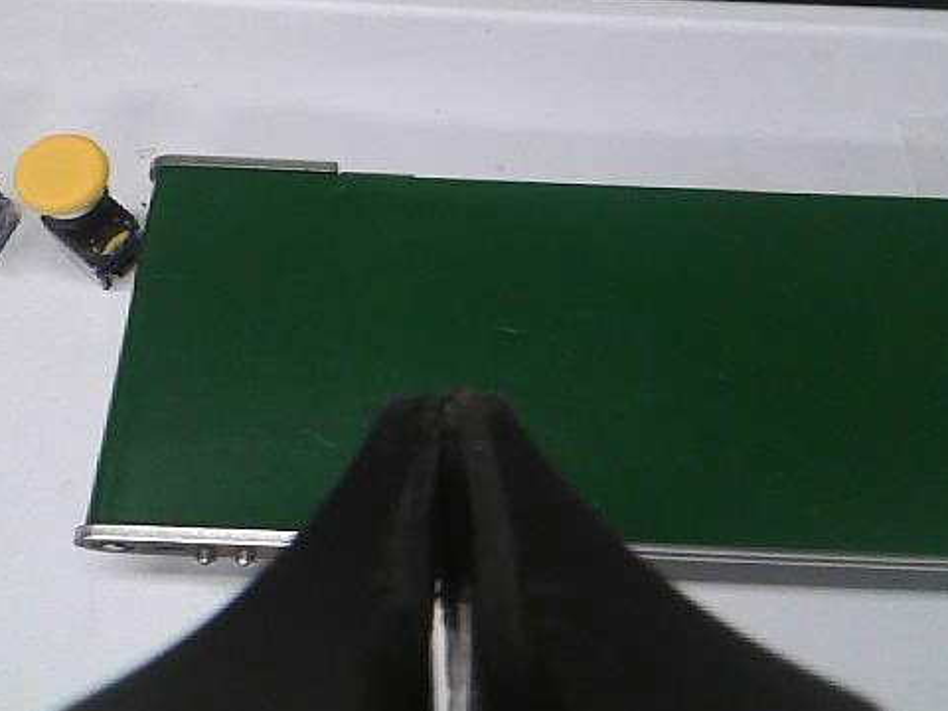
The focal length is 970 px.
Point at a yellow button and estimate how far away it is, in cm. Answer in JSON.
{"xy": [64, 168], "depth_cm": 40.0}
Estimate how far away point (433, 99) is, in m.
0.51
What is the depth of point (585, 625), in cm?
6.9
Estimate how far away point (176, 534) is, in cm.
33.9
